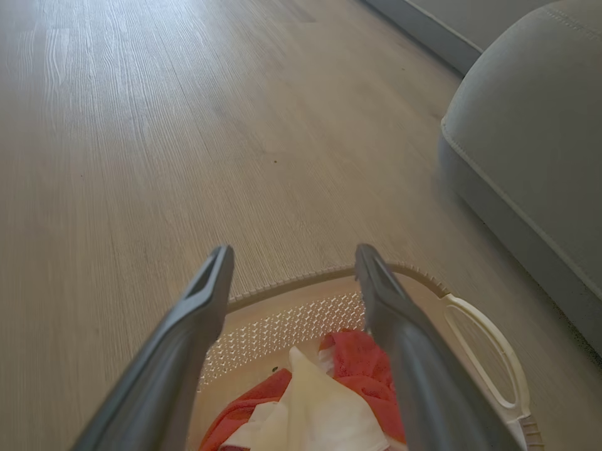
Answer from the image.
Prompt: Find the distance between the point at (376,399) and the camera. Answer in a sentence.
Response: From where the picture was taken, the point at (376,399) is about 28.4 centimeters away.

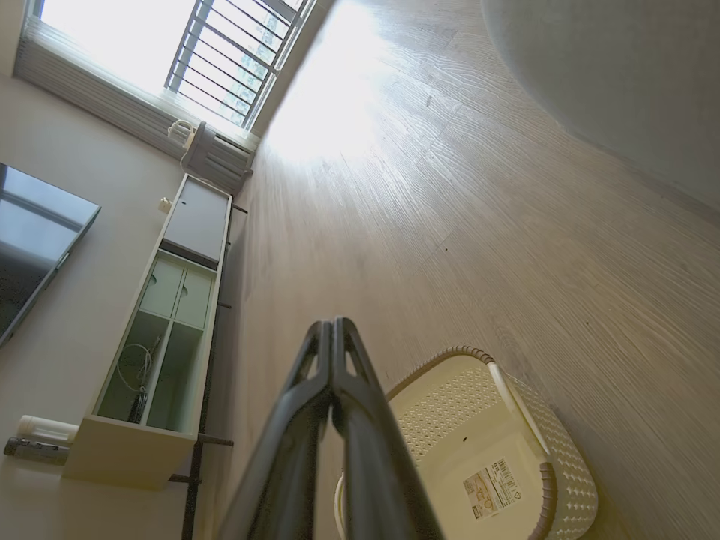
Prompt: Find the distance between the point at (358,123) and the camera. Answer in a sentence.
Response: From where the picture was taken, the point at (358,123) is about 149.2 centimeters away.

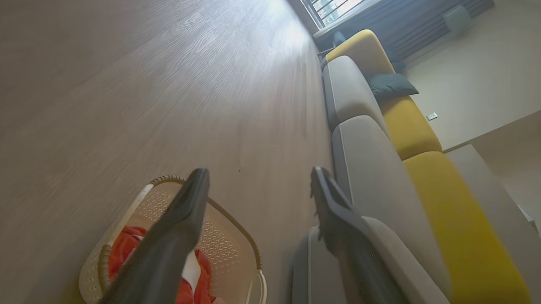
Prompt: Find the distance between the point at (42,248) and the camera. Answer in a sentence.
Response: From where the picture was taken, the point at (42,248) is about 39.1 centimeters away.

